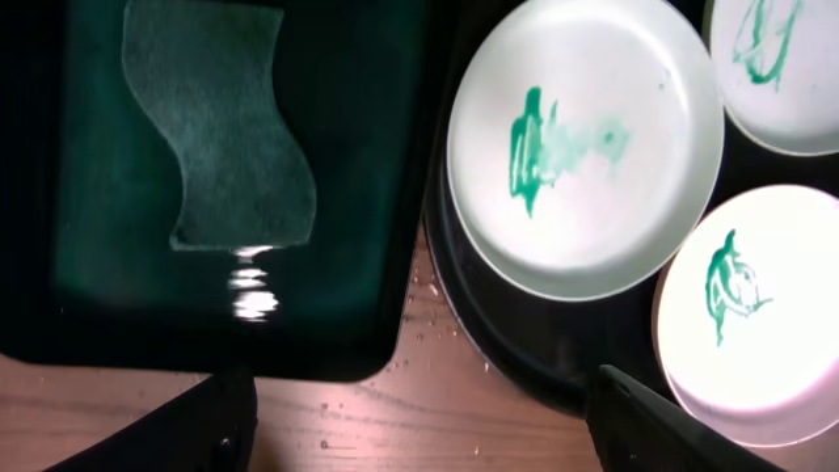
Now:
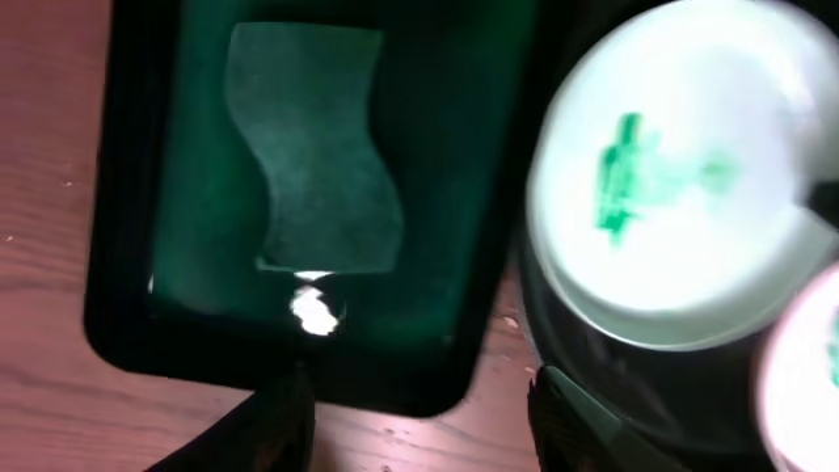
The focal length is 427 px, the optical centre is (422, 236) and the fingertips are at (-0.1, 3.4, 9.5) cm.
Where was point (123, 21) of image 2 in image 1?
out of view
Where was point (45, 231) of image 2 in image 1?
out of view
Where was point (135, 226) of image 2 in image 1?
[31, 215]
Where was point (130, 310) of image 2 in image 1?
[32, 305]
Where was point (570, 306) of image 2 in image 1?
[494, 268]
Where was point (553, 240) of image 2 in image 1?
[474, 208]
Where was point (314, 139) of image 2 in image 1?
[222, 116]
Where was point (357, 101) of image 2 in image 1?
[262, 76]
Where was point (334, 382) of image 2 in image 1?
[263, 358]
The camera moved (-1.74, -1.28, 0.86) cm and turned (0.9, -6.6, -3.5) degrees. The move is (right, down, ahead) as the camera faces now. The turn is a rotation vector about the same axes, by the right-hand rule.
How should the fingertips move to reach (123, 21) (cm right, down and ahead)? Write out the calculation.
In image 1: out of view, so can't triangulate
Depth by eye: about 19.2 cm
Right of the camera: about -13.6 cm
Down from the camera: about -9.8 cm
Offset = (right, down, depth) - fingertips = (-13.6, -9.8, 19.2) - (-0.1, 3.4, 9.5) = (-13.5, -13.2, 9.7) cm
Is that point where the fingertips would close? no
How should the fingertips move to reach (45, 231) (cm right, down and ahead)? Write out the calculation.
In image 1: out of view, so can't triangulate
Depth by eye: about 22.0 cm
Right of the camera: about -19.7 cm
Down from the camera: about -0.3 cm
Offset = (right, down, depth) - fingertips = (-19.7, -0.3, 22.0) - (-0.1, 3.4, 9.5) = (-19.6, -3.7, 12.5) cm
Is that point where the fingertips would close? no
